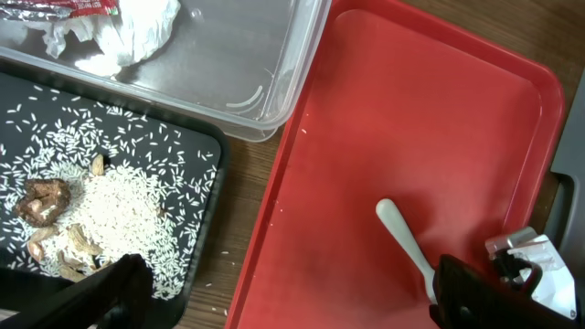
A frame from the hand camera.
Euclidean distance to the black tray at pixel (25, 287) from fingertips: 29.1 centimetres
